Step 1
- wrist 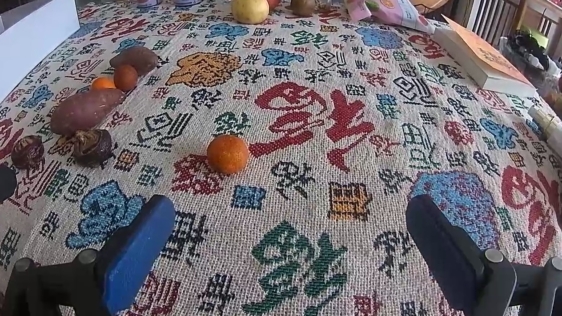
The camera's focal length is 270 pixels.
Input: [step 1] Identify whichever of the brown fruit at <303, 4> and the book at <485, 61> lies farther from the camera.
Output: The brown fruit
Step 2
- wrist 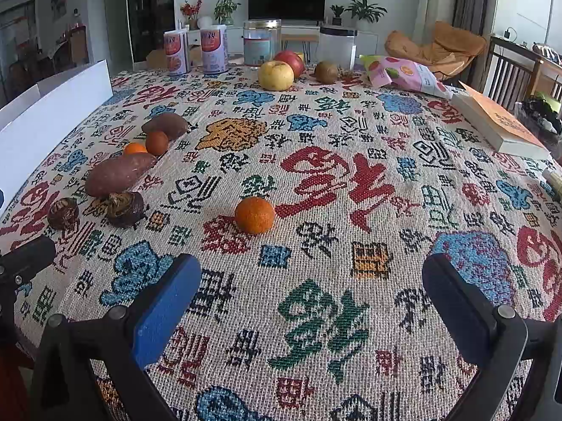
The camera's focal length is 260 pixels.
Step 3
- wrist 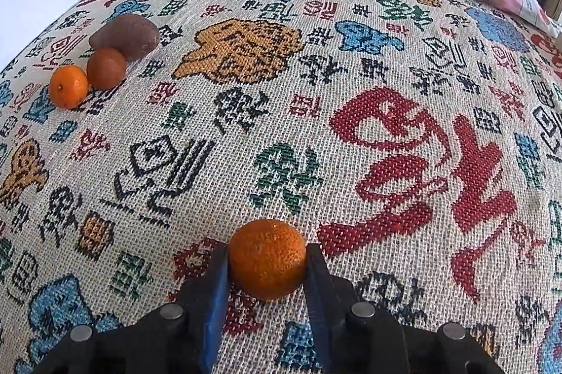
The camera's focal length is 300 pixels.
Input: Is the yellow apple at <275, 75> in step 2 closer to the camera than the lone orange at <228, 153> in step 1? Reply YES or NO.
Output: NO
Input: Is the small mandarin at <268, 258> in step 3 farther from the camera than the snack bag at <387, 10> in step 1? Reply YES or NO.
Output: NO
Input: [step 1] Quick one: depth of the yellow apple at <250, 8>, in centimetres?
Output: Approximately 44.5 cm
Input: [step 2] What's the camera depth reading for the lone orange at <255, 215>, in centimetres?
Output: Approximately 19.8 cm
